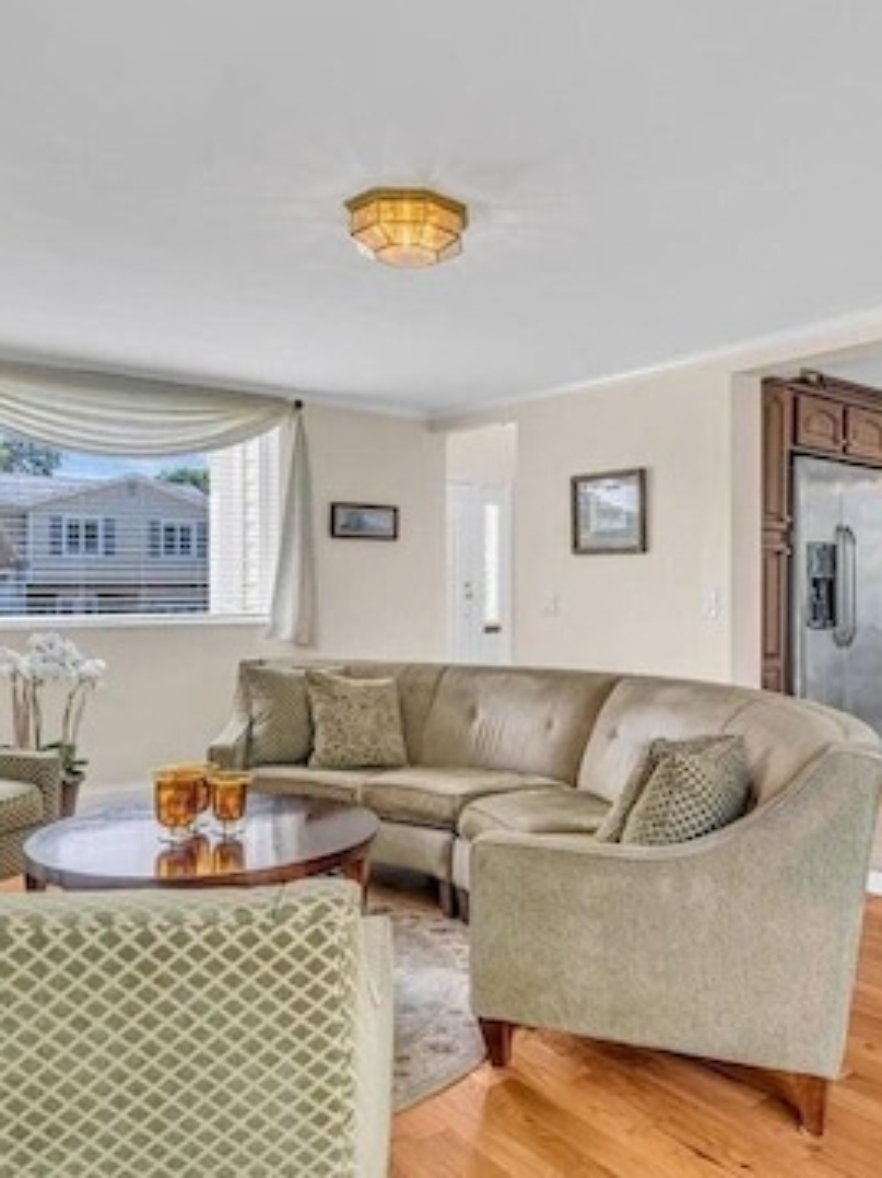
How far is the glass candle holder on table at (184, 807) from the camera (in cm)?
271.5
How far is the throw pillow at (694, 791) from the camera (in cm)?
239.5
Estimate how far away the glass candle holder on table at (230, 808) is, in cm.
279.1
